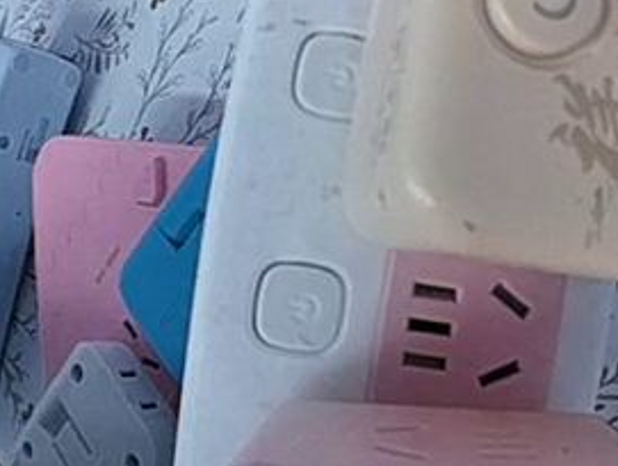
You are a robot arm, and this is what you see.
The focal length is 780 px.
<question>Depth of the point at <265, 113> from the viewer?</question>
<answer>approximately 13.8 centimeters</answer>
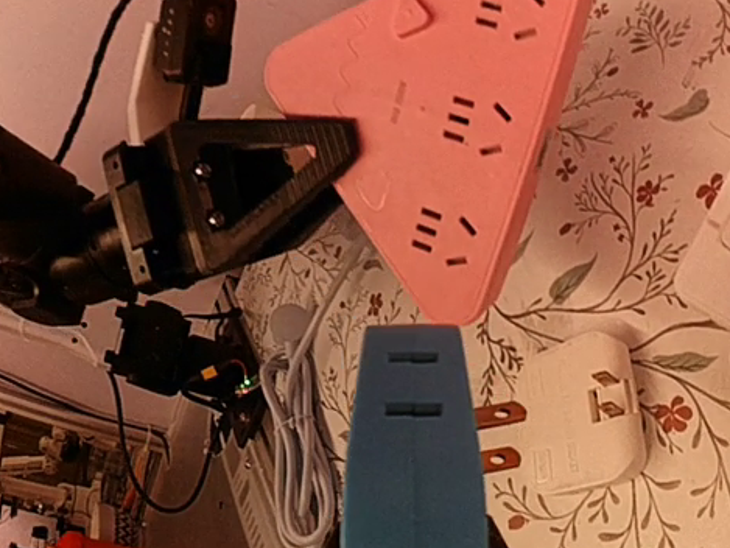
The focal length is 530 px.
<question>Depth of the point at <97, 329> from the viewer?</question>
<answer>approximately 47.7 centimeters</answer>
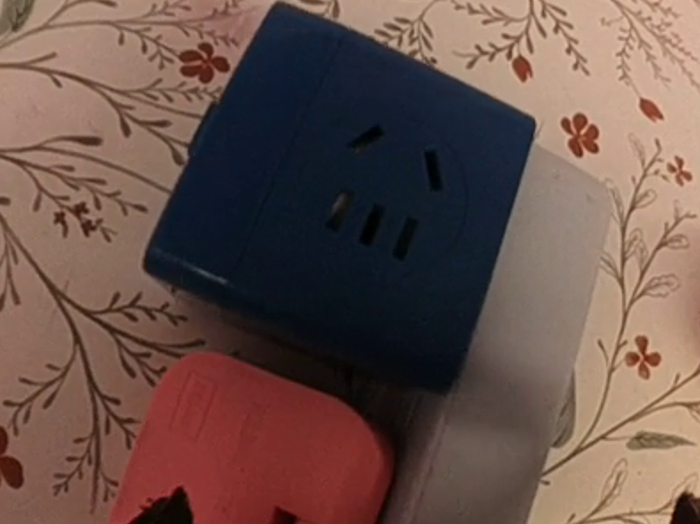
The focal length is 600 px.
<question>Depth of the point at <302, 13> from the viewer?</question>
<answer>approximately 11.0 centimeters</answer>
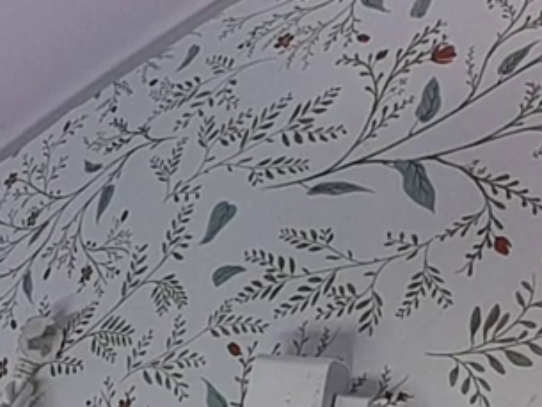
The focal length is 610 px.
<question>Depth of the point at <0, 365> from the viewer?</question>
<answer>approximately 43.2 centimeters</answer>
